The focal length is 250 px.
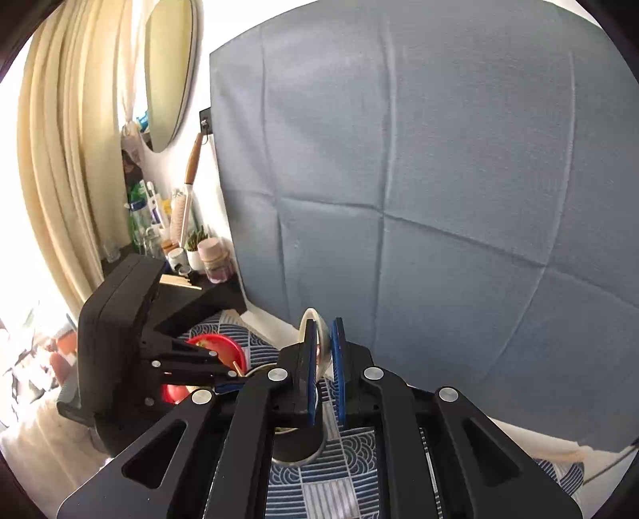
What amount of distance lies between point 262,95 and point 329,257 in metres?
0.281

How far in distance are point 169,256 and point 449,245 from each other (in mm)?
699

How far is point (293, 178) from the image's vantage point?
351 millimetres

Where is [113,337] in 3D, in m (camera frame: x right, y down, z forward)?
(-0.087, 0.030, 0.073)

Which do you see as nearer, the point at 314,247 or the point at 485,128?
the point at 485,128

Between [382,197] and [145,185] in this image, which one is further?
[145,185]

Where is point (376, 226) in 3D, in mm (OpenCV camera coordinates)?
(72, -48, 298)

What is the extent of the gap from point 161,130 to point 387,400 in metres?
0.820

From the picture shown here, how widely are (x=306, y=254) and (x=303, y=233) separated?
3.7cm

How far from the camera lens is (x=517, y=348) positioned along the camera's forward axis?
0.230 m

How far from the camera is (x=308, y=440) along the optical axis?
0.949 ft

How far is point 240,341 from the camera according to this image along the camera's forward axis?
50.5 centimetres

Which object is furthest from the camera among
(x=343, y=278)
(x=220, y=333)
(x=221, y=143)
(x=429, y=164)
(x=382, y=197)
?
(x=220, y=333)

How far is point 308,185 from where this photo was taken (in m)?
0.339

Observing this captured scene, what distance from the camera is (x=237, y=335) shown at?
0.519m

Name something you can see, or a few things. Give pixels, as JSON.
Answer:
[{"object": "cluttered shelf", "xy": [175, 247]}]

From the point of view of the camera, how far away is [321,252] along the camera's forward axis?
1.254 feet

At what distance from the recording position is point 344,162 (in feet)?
0.939
